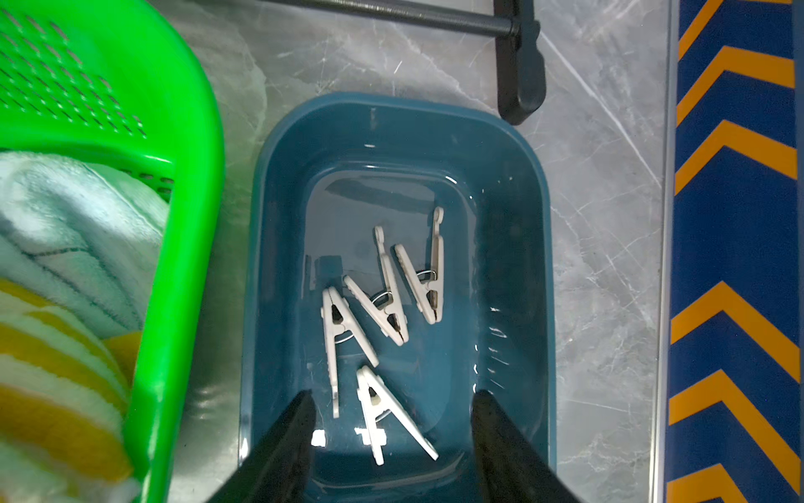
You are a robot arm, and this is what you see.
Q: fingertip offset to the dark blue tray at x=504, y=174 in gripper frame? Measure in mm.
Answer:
The TCP reaches the dark blue tray at x=504, y=174 after a tool-frame translation of 73mm to the right, 43mm up and 128mm forward.
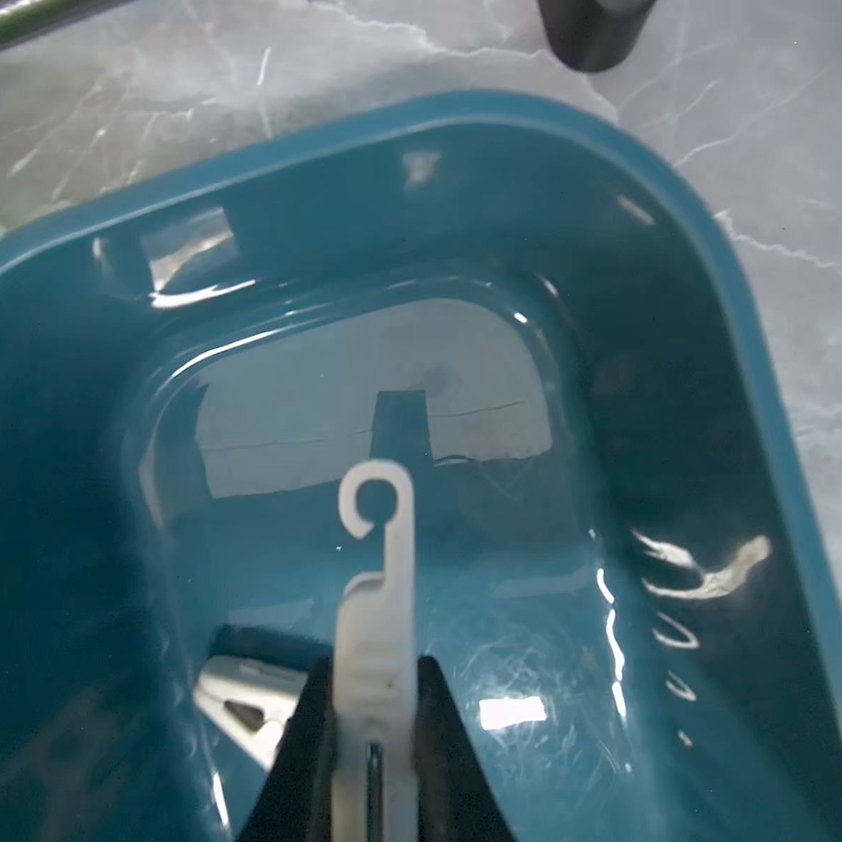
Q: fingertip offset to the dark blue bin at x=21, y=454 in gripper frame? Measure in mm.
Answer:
The TCP reaches the dark blue bin at x=21, y=454 after a tool-frame translation of 85mm to the left, 29mm up and 33mm forward.
